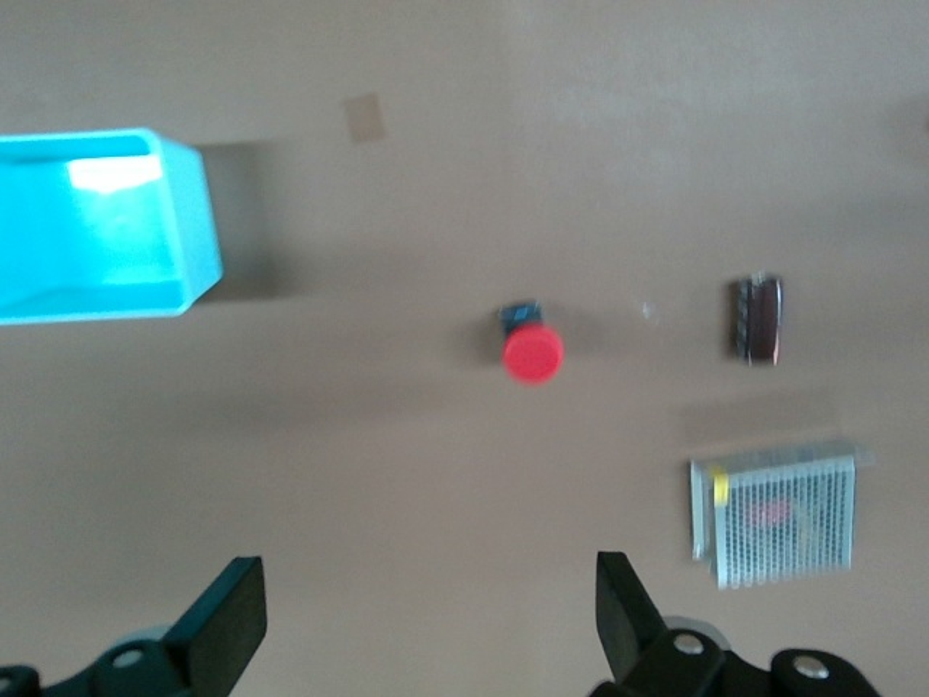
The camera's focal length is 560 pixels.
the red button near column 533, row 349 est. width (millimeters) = 36
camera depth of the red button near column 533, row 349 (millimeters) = 352
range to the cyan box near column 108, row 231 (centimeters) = 40
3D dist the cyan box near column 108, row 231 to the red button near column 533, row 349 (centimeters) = 32
